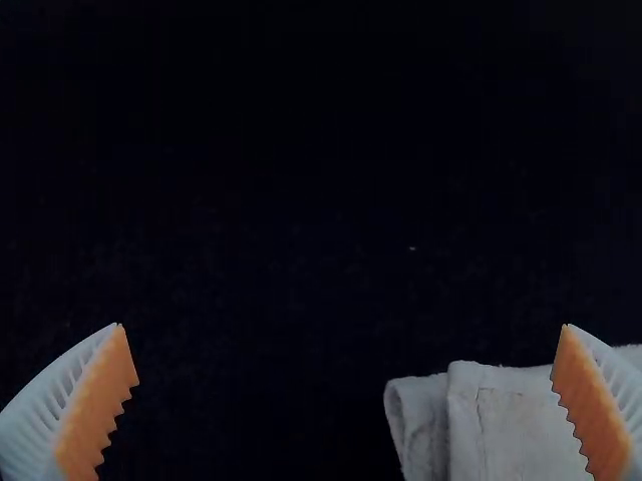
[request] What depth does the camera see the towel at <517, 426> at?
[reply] Close to 20.2 centimeters.
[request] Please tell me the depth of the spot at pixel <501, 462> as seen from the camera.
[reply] 19.4 centimeters from the camera.
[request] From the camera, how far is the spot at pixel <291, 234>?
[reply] Looks like 26.9 centimeters.
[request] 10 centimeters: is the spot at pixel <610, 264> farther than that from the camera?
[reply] yes
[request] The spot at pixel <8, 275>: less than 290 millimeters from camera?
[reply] yes
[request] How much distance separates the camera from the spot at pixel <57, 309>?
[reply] I'd say 22.2 centimeters.
